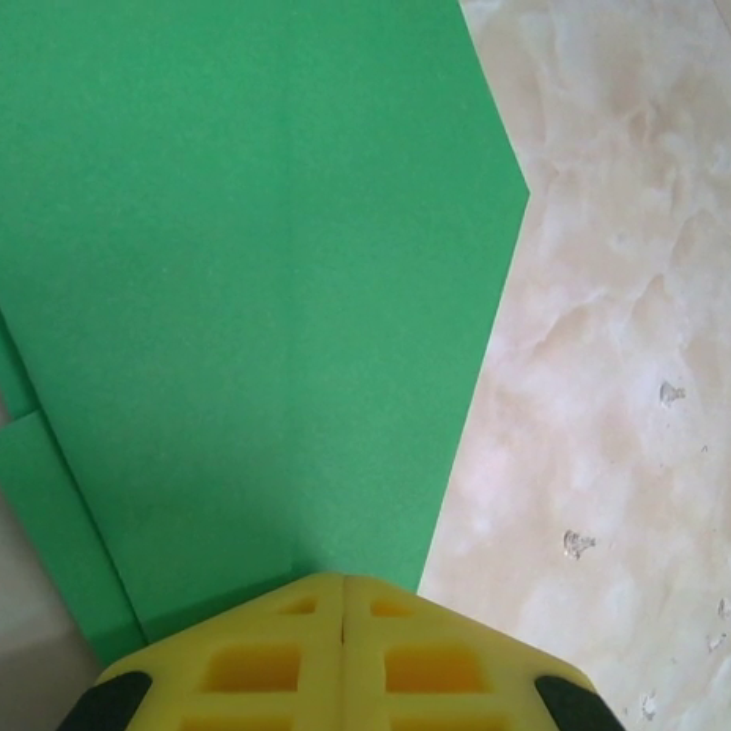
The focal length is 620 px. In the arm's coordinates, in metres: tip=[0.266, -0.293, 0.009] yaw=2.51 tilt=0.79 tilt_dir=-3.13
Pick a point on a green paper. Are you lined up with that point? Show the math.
Green paper: pixel (238, 268)
Going straight down, the gripper lands at: (332, 604)
Error right in the picture ≈ -0.016 m
Error up in the picture ≈ 0.050 m
Picture right, in the arm's axes = (cos(yaw), sin(yaw)) = (cos(2.51), sin(2.51)) = (-0.807, 0.590)
Picture up, in the arm's axes = (-sin(yaw), cos(yaw)) = (-0.590, -0.807)
Move = error right × picture right + error up × picture up = -0.016 × (-0.807, 0.590) + 0.050 × (-0.590, -0.807) = (-0.017, -0.050) m
New position = tip + move = (0.266, -0.293) + (-0.017, -0.050) = (0.249, -0.343) m
Length of the move = √((-0.017)² + (-0.050)²) = 0.053 m
Lined up (within 0.02 m)? 0.053 ≥ 0.02, so no
